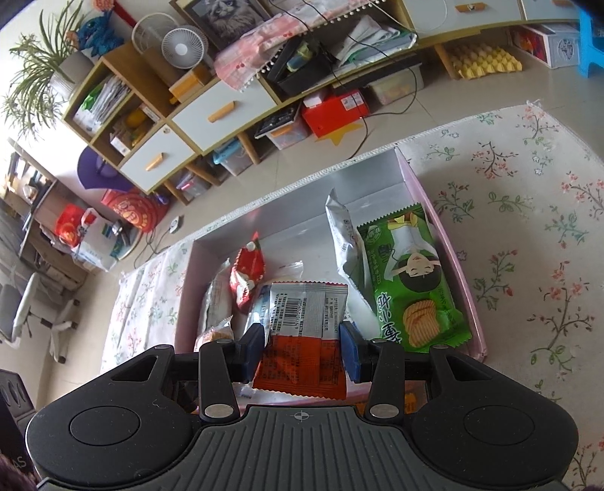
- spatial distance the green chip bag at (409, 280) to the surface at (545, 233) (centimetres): 12.4
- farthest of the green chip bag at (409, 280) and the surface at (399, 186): surface at (399, 186)
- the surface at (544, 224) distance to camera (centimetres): 15.5
